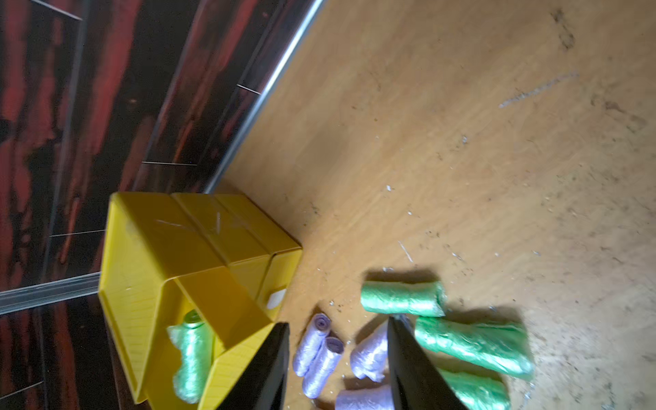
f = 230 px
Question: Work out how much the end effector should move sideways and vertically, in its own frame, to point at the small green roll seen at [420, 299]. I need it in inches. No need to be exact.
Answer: Go 4 in right and 5 in down.

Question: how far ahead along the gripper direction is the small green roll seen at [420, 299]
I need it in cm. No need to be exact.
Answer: Roughly 14 cm ahead of the tips.

